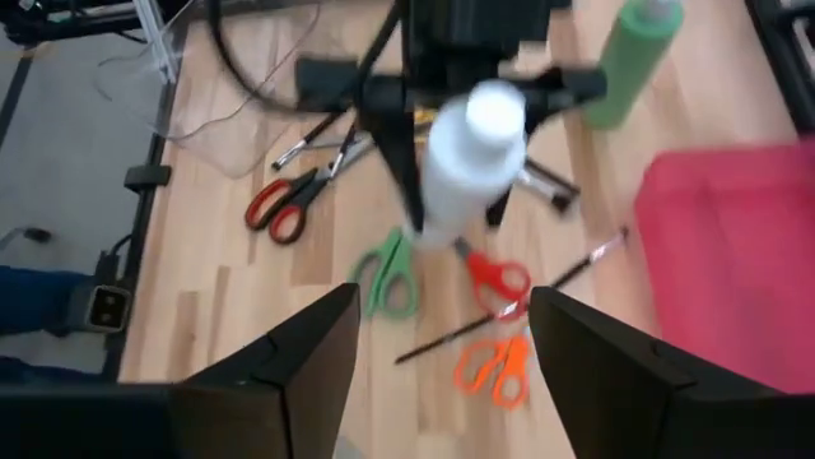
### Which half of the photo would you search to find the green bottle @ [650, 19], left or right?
right

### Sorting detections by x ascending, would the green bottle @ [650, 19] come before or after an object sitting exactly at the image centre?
after

